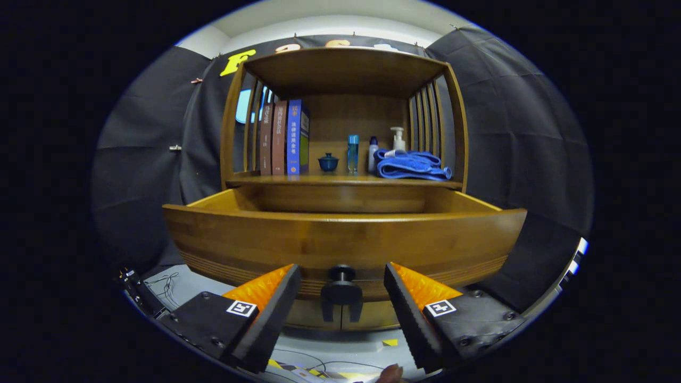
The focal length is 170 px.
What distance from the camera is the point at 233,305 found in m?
0.060

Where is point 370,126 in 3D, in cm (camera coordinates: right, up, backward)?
(10.2, 32.5, -62.8)

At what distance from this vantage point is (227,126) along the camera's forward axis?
290 mm

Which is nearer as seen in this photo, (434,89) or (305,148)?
(434,89)

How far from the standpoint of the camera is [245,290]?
87mm

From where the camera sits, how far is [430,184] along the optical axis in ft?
1.108

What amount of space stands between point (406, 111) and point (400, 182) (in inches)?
19.22

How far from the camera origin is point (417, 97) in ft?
1.640

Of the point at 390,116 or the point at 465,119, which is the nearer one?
the point at 465,119

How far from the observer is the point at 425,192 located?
448mm

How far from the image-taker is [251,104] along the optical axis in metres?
0.367

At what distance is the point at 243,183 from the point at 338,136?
434 millimetres

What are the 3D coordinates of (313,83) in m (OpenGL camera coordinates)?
(-0.105, 0.448, -0.460)

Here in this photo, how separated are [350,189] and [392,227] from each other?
296 millimetres

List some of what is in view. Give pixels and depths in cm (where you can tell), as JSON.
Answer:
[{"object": "wooden drawer", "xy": [341, 242], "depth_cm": 15.9}, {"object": "shelf roof", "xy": [341, 66]}, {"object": "small blue lidded pot", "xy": [328, 162], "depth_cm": 55.4}, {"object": "folded blue towel", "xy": [410, 165], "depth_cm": 37.3}, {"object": "blue bottle", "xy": [354, 152], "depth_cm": 56.0}, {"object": "black knob", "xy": [341, 274]}]

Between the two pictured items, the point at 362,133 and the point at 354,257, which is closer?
the point at 354,257

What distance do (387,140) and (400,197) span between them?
1.066ft

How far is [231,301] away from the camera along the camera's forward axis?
0.207 ft
